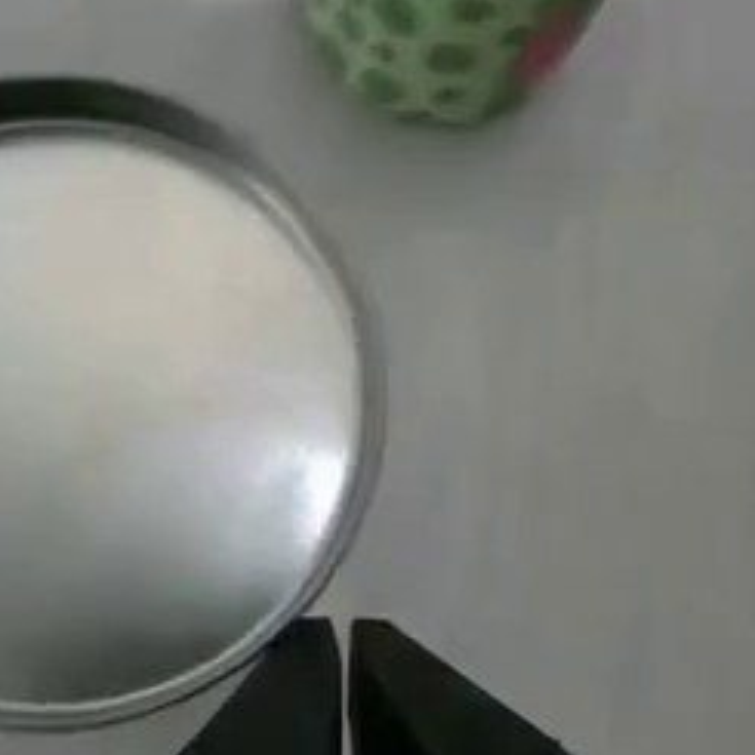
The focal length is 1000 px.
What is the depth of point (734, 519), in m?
0.203
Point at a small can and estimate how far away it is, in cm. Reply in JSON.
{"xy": [451, 4], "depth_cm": 17.2}
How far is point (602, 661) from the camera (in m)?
0.196
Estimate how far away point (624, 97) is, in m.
0.217
